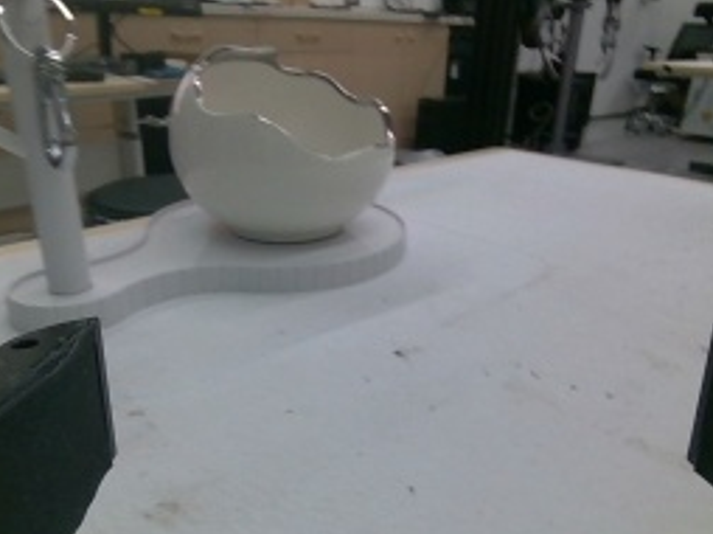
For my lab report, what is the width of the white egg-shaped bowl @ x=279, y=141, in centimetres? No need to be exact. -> The real width of the white egg-shaped bowl @ x=279, y=141 is roughly 12cm.
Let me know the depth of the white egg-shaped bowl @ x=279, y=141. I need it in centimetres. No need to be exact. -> The depth at the white egg-shaped bowl @ x=279, y=141 is 32cm.
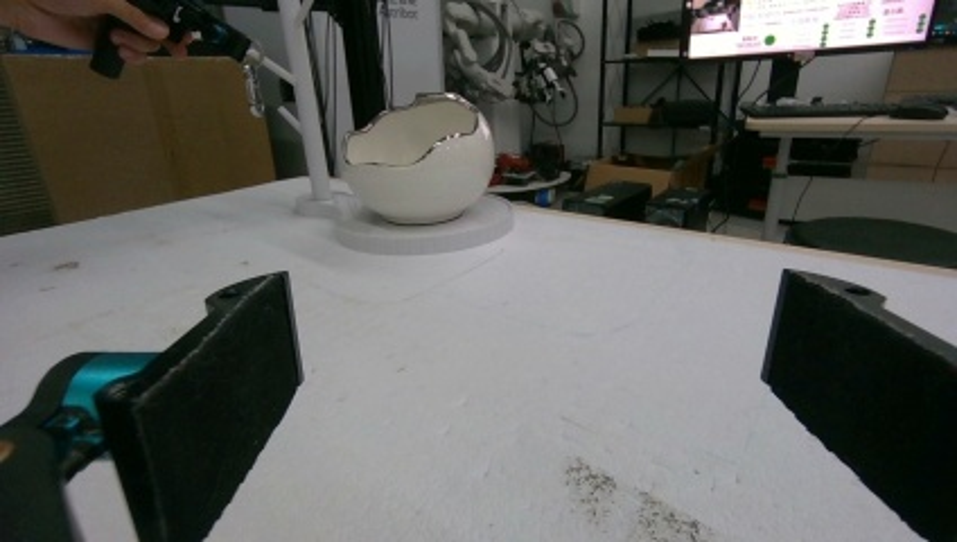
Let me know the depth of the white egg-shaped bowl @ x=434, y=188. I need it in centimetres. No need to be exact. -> The depth at the white egg-shaped bowl @ x=434, y=188 is 39cm.
